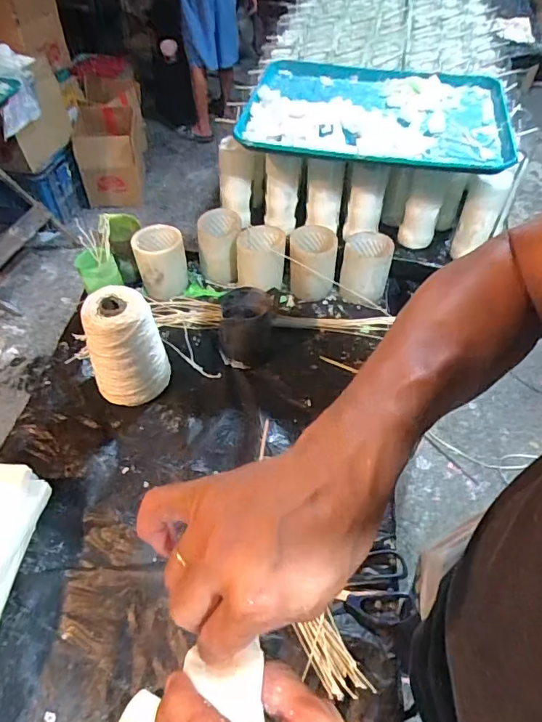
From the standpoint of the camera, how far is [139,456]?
0.730m

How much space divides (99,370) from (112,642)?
0.383m

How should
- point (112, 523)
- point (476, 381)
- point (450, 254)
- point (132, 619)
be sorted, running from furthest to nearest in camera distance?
1. point (450, 254)
2. point (112, 523)
3. point (132, 619)
4. point (476, 381)

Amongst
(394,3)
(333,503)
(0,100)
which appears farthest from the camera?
(0,100)

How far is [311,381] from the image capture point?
82.4 centimetres

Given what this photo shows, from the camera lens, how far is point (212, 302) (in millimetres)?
950

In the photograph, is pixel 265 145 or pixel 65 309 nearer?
pixel 265 145

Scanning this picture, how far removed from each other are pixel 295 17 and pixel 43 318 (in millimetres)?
1521

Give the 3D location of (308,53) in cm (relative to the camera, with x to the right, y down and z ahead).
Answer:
(9.4, -77.2, 120.4)

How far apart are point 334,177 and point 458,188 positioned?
0.840 ft

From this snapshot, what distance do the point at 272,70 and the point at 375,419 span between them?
3.096 feet

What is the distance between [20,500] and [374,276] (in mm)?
664

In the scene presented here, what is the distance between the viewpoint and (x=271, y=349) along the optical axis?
842 millimetres

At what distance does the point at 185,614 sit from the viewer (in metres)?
0.252

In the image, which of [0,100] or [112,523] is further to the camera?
[0,100]

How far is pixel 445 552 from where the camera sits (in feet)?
1.886

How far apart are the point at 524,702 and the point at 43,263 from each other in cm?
249.5

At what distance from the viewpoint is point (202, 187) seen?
108.55 inches

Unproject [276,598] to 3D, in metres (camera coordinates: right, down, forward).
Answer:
(0.003, 0.110, 0.222)

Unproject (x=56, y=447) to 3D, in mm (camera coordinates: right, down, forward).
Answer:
(-337, 135, 753)

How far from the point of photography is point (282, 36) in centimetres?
123.9

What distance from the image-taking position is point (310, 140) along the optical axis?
0.773 m

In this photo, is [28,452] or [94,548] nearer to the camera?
[94,548]
